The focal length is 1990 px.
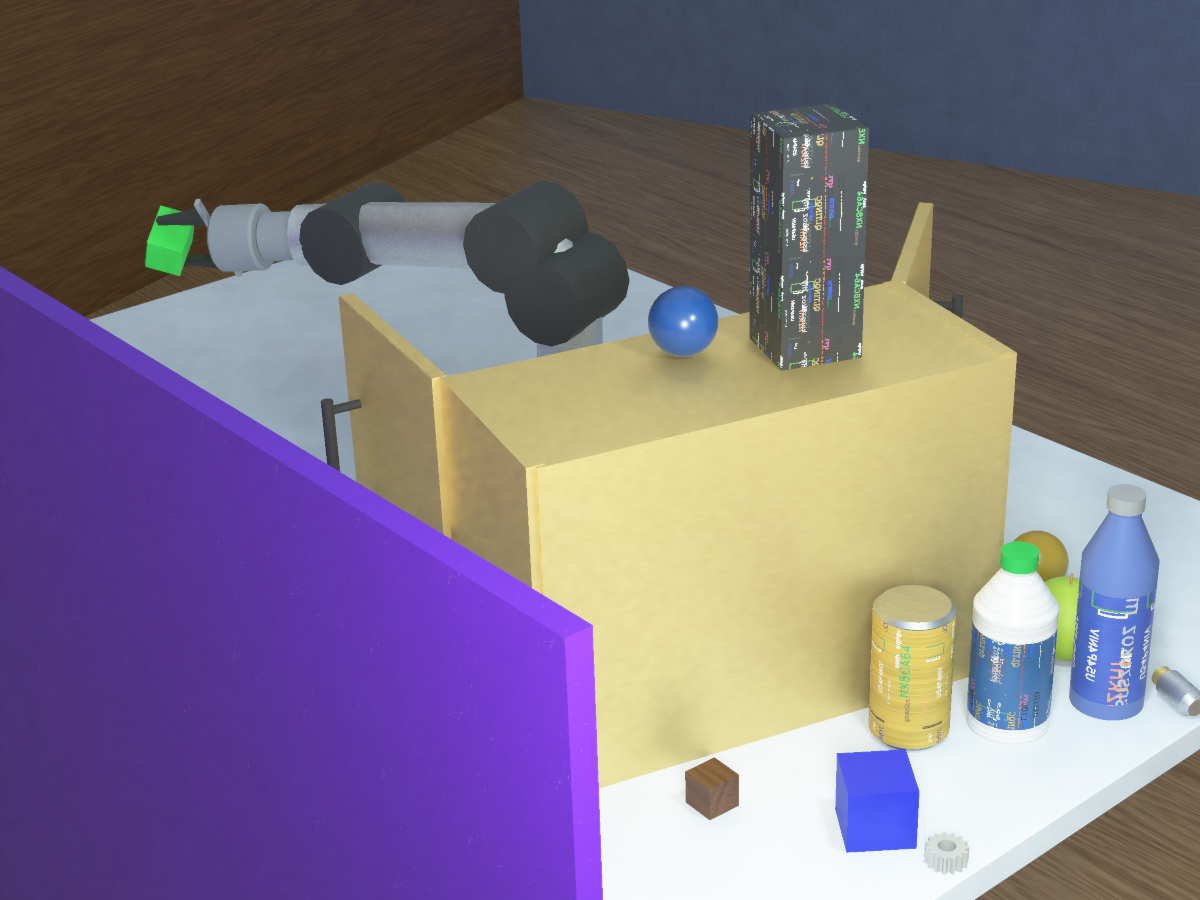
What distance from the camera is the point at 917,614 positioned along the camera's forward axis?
157.6 cm

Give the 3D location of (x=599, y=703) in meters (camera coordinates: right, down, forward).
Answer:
(0.000, 0.197, 1.552)

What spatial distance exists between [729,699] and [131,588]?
1.584 ft

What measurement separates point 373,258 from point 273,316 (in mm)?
339

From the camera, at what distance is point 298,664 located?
1.369 meters

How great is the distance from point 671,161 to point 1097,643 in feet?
12.559

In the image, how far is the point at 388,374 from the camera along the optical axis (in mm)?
1673

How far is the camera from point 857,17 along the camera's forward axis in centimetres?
524.3

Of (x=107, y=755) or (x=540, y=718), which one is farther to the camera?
(x=107, y=755)

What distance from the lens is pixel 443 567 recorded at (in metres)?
1.169

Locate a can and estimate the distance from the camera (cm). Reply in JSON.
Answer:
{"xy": [911, 667], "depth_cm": 157.9}

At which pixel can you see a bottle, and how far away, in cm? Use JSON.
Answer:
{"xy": [1115, 611], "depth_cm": 160.2}

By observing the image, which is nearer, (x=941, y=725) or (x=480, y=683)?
(x=480, y=683)

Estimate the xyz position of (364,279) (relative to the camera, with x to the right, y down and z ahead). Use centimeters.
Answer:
(-30.4, -22.0, 257.3)

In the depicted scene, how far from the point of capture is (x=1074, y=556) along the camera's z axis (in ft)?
6.199

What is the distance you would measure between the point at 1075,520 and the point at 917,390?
0.463 meters

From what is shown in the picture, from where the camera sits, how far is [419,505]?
1.683 metres

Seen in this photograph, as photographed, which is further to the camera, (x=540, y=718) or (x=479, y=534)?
(x=479, y=534)

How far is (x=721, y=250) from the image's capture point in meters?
4.738
